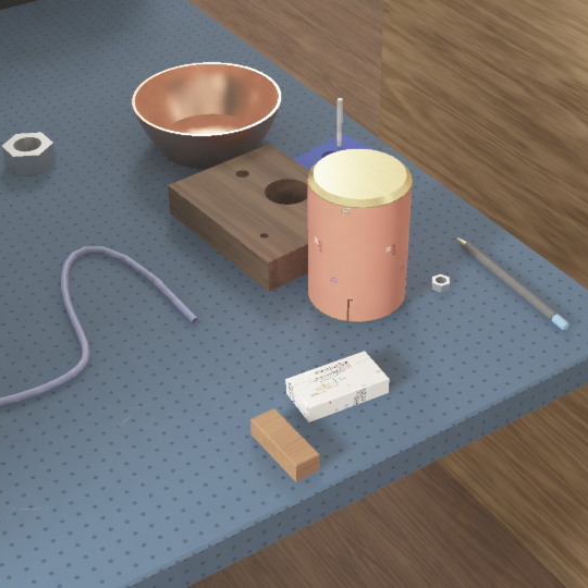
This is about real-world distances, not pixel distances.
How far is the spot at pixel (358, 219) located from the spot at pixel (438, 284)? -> Approximately 11.7 centimeters.
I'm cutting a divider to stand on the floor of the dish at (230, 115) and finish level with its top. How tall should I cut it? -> Approximately 4.3 centimeters.
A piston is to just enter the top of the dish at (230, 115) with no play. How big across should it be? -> Approximately 12.8 centimeters.
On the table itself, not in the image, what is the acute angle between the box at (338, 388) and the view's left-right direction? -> Approximately 28 degrees.
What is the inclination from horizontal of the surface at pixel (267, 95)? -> Approximately 70 degrees.
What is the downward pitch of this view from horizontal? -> Approximately 38 degrees.
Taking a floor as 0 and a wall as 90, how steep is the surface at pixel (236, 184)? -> Approximately 0 degrees.
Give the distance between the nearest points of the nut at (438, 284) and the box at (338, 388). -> Approximately 10.4 centimeters.
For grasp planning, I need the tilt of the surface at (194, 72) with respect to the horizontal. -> Approximately 75 degrees.
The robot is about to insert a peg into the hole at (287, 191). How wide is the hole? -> Approximately 3.8 centimeters.
